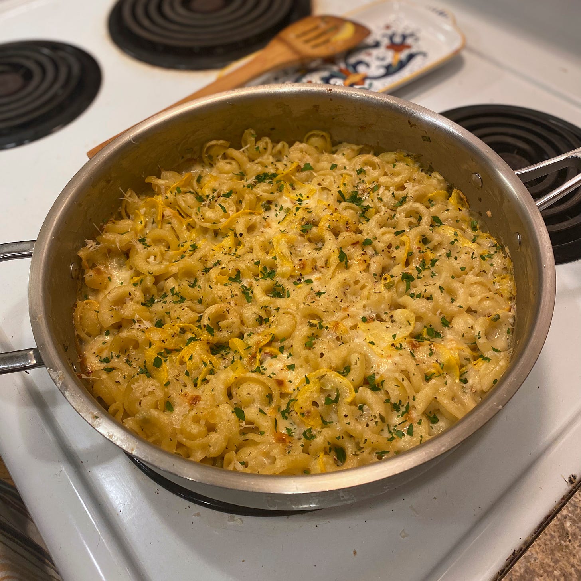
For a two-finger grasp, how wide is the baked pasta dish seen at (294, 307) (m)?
0.278 m

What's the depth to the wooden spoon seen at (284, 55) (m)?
0.612 m

